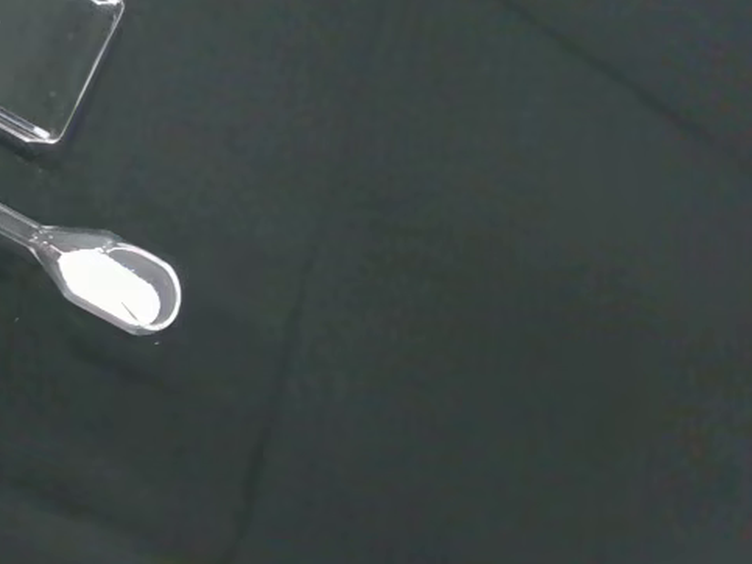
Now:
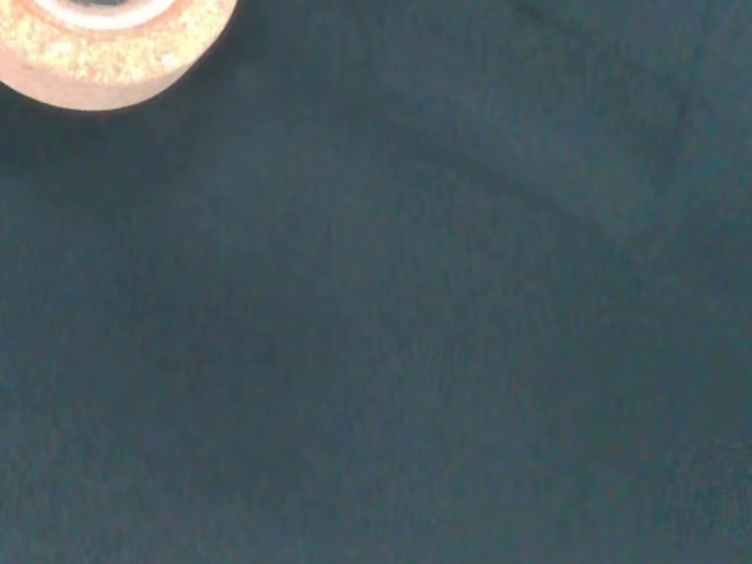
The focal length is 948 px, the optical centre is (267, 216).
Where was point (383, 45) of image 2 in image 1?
[3, 416]
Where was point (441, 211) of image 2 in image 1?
[47, 550]
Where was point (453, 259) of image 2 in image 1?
out of view
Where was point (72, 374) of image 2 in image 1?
out of view
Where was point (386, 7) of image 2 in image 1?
[7, 384]
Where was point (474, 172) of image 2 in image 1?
[78, 513]
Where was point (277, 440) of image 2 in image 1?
out of view
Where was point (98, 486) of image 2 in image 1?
out of view
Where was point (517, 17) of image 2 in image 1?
[122, 381]
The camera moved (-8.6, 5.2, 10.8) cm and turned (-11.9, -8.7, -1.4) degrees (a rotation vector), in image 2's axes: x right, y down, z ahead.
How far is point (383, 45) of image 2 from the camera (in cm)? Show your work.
Match in image 1: (3, 416)
Lens distortion: small
Corrected for the turn = (3, 416) rotated by (11.9, 8.7, 1.4) degrees = (155, 209)
Shift in x = 155 − 383 = -228 px
Pixels from centre = 155 − 267 = -112 px
Depth = (focal length × move right − pixels from centre × move ahead) ÷ shift = (948 × (-8.6) − (-112) × 10.8) ÷ (-228) = (-8152.8 − (-1209.6)) ÷ (-228) = -6943.2 ÷ (-228) = 30.5 cm
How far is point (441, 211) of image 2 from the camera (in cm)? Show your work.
Match in image 1: (47, 550)
Lens distortion: small
Corrected for the turn = (47, 550) rotated by (11.9, 8.7, 1.4) degrees = (197, 332)
Shift in x = 197 − 441 = -244 px
Pixels from centre = 197 − 267 = -70 px
Depth = (focal length × move right − pixels from centre × move ahead) ÷ shift = (948 × (-8.6) − (-70) × 10.8) ÷ (-244) = (-8152.8 − (-756)) ÷ (-244) = -7396.8 ÷ (-244) = 30.3 cm
